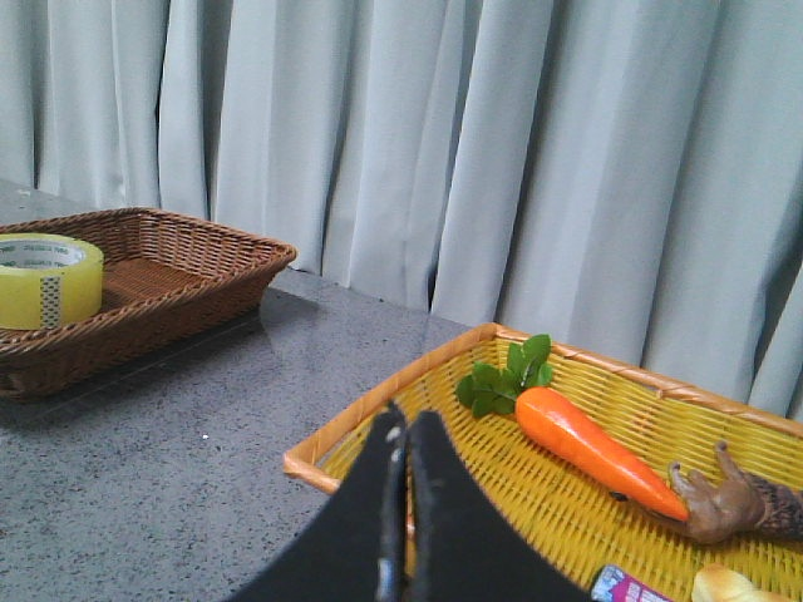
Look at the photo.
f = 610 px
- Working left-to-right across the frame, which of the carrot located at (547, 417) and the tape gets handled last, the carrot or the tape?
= the carrot
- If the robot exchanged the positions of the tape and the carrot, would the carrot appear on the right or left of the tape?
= left
